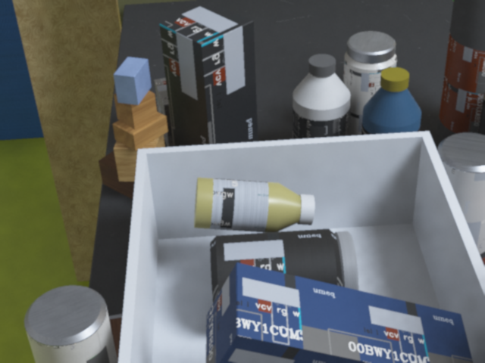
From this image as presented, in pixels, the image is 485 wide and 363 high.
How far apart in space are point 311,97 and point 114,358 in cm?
38.4

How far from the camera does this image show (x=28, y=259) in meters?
2.177

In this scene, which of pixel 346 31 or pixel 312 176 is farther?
pixel 346 31

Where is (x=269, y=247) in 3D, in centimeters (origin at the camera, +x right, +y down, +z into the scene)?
(2.5, 6.1, 76.0)

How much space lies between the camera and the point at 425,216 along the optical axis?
0.846m

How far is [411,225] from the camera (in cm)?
90.6

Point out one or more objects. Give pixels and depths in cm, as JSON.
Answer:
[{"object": "block", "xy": [132, 81], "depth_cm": 86.0}, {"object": "cube", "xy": [137, 112], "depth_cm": 88.9}]

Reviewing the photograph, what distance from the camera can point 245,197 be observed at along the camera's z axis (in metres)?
0.780

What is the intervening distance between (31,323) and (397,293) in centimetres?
36.7

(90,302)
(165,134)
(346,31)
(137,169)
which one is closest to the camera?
(90,302)

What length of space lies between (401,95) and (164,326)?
13.65 inches

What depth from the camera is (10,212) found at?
2.337 metres

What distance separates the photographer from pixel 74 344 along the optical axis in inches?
25.21

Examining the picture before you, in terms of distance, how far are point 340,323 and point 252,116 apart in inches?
15.27

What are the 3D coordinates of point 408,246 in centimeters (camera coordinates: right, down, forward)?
(17.8, 6.9, 88.0)

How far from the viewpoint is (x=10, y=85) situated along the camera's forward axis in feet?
8.215

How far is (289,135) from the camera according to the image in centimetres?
106.1

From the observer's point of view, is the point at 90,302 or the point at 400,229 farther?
the point at 400,229
